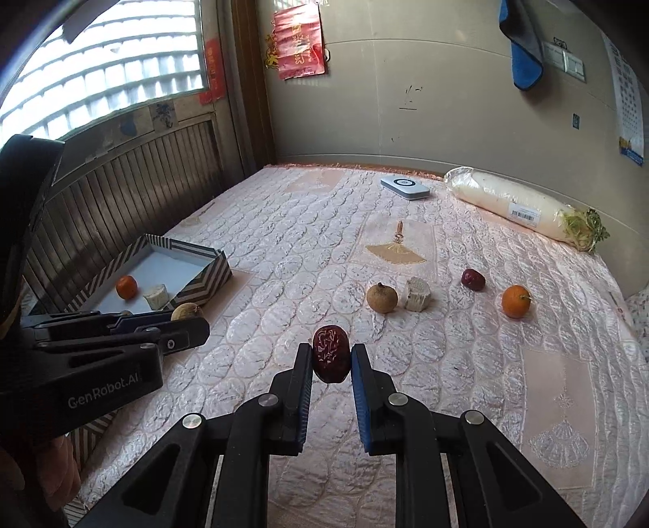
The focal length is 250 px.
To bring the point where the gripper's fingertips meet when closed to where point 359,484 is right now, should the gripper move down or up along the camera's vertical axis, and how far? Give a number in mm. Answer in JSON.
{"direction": "down", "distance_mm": 88}

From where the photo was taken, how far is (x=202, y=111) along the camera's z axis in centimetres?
49.7

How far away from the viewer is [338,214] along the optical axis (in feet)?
1.243

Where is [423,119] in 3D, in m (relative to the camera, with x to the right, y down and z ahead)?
(0.282, -0.492, 0.564)

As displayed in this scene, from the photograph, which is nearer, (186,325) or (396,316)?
(186,325)

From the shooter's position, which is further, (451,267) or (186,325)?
(451,267)

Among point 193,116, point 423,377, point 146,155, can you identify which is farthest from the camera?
point 193,116

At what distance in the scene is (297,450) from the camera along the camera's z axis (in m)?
0.062

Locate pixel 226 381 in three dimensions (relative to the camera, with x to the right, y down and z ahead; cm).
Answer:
(-8.3, 7.7, 18.6)

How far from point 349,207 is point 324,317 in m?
0.231

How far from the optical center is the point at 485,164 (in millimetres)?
572

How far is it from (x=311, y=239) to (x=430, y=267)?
15.7 cm

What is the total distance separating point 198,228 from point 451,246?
0.414 metres

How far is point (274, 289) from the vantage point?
0.264 m

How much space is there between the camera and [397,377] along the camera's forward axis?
0.179m

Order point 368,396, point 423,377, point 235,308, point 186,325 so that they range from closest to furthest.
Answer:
point 368,396 → point 186,325 → point 423,377 → point 235,308

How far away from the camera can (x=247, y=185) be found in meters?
0.550

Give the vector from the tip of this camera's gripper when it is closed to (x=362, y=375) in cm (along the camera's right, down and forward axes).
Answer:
(1.2, -0.4, -4.0)

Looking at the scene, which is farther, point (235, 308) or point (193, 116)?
point (193, 116)

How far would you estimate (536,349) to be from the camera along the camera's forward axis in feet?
0.563

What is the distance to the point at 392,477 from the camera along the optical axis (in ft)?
0.408

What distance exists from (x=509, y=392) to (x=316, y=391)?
15.8cm

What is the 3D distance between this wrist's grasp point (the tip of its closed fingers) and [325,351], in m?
0.015

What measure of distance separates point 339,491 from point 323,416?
0.057 metres

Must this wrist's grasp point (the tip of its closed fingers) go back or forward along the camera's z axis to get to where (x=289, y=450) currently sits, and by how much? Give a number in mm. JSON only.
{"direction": "back", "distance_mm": 67}

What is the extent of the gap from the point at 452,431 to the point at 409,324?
15.9cm

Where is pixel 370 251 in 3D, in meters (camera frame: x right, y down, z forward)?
(0.055, -0.046, 0.302)
